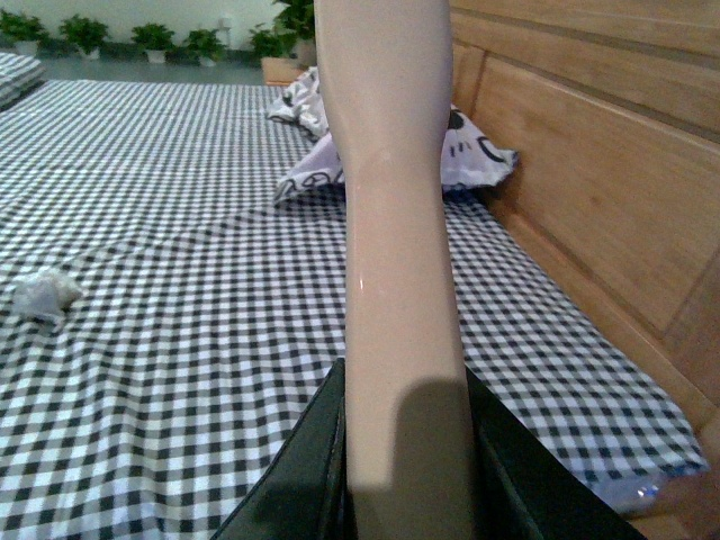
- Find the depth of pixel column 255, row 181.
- ~0.855 meters
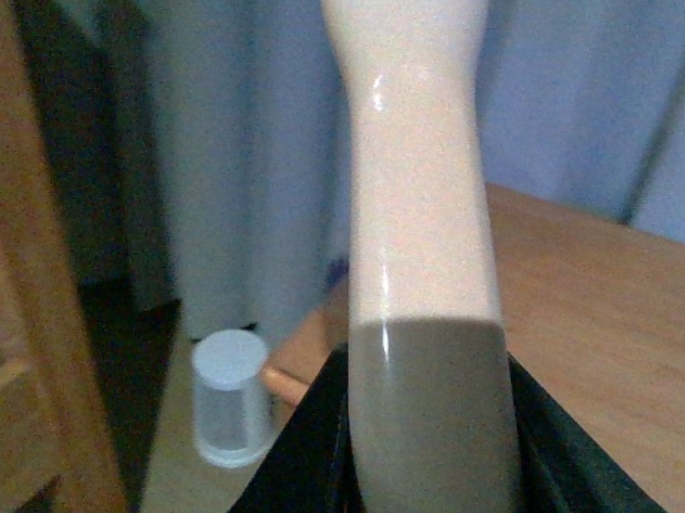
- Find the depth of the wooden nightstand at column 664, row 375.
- ~0.447 meters
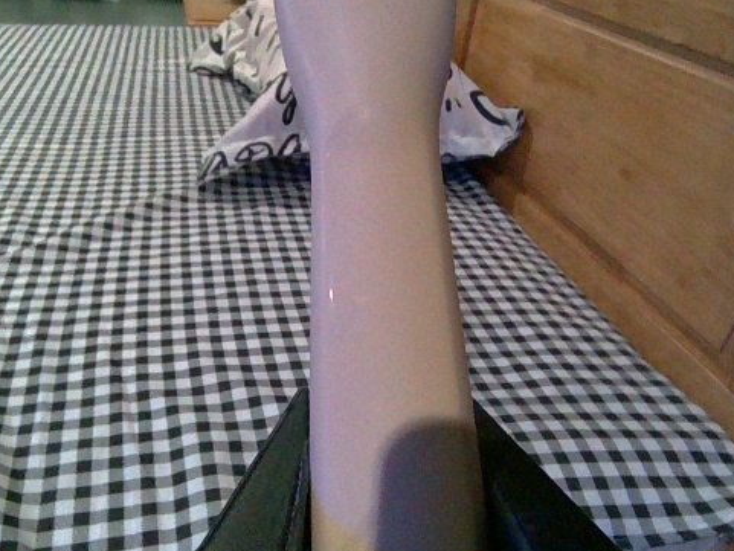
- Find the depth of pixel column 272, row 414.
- ~0.461 meters
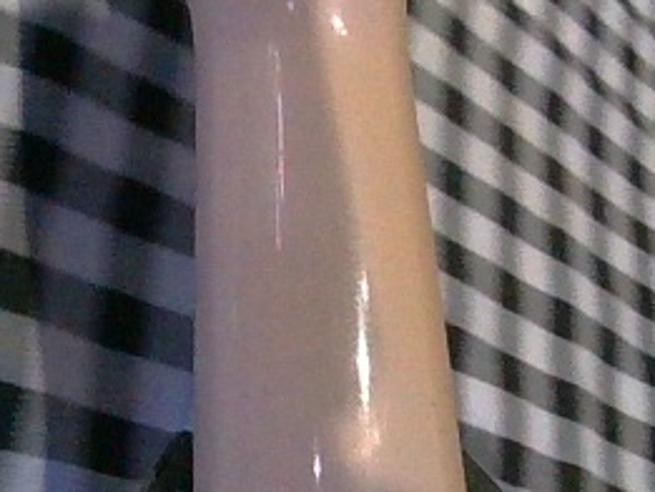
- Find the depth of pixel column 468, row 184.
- ~0.221 meters
